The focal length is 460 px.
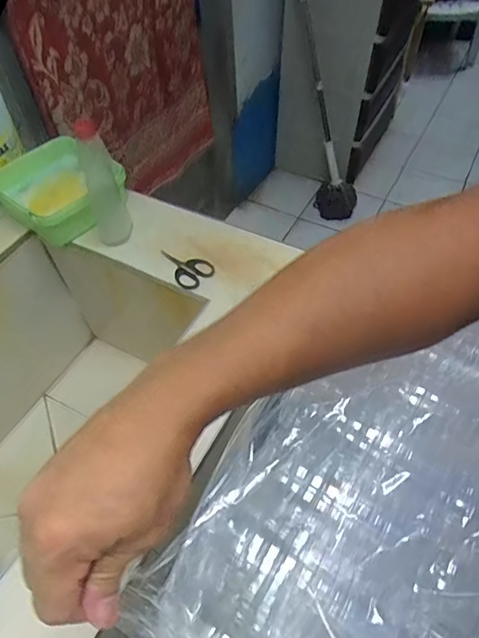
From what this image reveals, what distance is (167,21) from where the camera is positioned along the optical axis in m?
1.262

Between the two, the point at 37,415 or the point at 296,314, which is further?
the point at 37,415

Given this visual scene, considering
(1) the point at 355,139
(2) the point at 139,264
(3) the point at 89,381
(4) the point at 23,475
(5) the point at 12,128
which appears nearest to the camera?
(2) the point at 139,264

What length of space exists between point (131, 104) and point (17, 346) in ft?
2.365

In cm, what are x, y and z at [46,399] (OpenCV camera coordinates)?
(-42.6, 17.8, 101.1)

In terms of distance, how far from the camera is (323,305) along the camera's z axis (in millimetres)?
265

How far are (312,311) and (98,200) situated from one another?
601mm

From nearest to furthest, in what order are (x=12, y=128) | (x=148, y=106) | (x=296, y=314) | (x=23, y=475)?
(x=296, y=314) → (x=12, y=128) → (x=23, y=475) → (x=148, y=106)

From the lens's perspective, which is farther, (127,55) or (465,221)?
(127,55)

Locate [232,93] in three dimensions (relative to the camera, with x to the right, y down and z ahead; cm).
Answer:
(-2.4, -79.3, 161.4)

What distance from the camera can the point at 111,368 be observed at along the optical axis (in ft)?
3.566

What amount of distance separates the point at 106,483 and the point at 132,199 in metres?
0.719

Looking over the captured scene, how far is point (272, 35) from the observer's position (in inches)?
58.68

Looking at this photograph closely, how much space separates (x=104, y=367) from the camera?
1.080m

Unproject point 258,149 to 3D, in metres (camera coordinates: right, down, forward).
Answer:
(0.076, -0.661, 1.792)

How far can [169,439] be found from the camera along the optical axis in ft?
0.807

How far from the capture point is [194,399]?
0.824 feet

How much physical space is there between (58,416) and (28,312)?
0.237 metres

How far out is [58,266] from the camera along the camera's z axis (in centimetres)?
91.5

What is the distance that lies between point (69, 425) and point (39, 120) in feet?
2.184

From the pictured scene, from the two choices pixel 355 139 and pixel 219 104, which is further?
pixel 355 139

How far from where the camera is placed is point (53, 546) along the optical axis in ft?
0.725

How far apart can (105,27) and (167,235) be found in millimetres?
622
